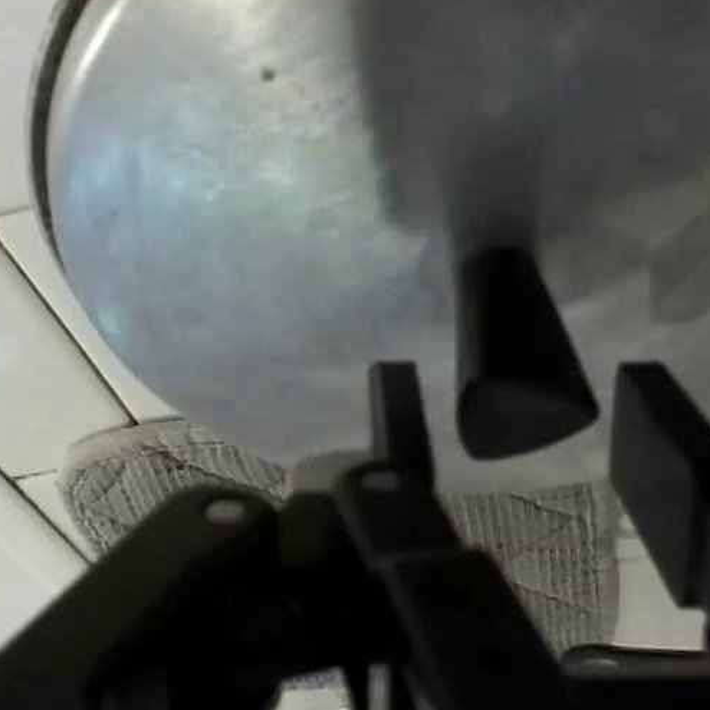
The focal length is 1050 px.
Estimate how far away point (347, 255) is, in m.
0.195
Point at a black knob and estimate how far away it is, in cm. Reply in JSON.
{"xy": [516, 354], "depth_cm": 17.3}
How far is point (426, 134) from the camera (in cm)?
17.7
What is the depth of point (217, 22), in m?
0.162
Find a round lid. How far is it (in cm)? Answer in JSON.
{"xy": [255, 181], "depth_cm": 18.4}
